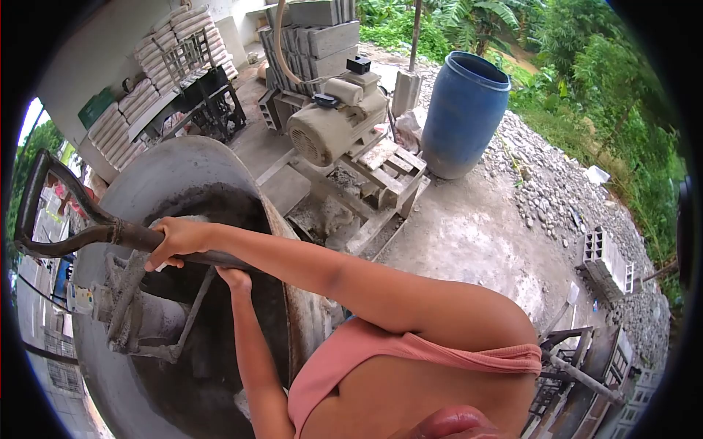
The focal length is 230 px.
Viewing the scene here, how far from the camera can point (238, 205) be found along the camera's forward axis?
977 millimetres

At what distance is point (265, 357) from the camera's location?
380 mm

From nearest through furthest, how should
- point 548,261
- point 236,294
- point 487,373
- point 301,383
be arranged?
point 487,373 → point 301,383 → point 236,294 → point 548,261

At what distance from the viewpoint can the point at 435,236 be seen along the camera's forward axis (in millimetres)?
1501

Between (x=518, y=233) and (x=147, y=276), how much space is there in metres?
2.52

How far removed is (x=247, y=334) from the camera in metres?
0.39

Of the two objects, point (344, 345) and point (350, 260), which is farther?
point (350, 260)

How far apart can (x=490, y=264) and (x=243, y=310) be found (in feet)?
5.14

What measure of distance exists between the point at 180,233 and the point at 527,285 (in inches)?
77.17

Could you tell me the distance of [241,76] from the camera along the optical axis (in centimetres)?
250.9

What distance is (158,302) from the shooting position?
0.55 meters

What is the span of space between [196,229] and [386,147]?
2.906 ft

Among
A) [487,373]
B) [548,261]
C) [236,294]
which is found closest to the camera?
[487,373]

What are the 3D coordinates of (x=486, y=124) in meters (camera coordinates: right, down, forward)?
(0.791, -0.624, 1.017)

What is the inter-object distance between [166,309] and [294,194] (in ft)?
4.14

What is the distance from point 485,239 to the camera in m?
1.47

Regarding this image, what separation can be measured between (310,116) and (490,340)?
2.586 feet

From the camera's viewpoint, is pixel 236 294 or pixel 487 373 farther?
pixel 236 294

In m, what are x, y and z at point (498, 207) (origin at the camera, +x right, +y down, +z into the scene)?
(1.217, -0.205, 1.554)

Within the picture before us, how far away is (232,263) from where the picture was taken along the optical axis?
0.42 m

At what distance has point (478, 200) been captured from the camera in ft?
5.24

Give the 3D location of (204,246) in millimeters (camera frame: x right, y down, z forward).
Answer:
(-219, 22, 287)

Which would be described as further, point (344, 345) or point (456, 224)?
point (456, 224)
